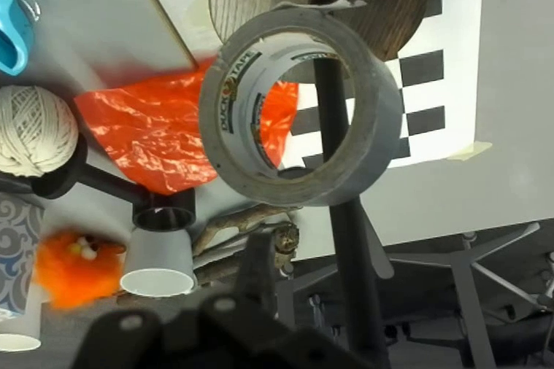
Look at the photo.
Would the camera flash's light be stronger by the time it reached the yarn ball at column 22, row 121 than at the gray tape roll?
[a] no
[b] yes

[a]

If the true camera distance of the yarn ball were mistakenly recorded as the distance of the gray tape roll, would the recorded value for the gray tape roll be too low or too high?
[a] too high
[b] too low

[a]

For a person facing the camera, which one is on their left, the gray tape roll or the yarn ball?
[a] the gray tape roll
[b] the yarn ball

[a]

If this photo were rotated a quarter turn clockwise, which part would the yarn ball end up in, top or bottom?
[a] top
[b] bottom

[a]

